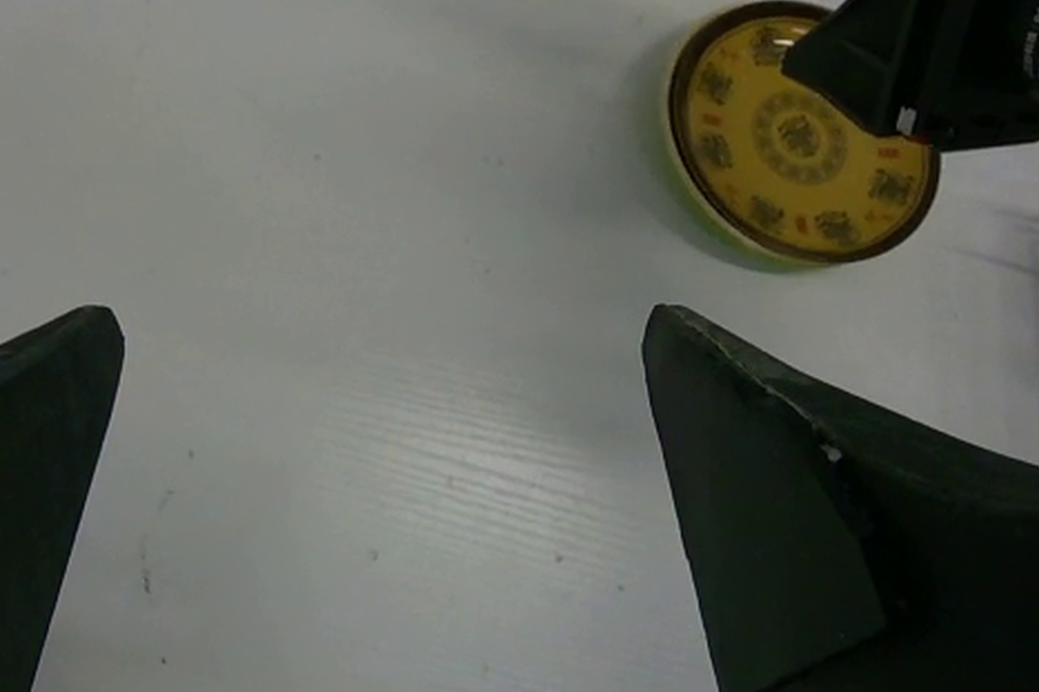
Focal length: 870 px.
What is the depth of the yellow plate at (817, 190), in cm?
44.9
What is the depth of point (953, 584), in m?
0.065
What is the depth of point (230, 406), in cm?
38.8
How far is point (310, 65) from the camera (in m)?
0.444
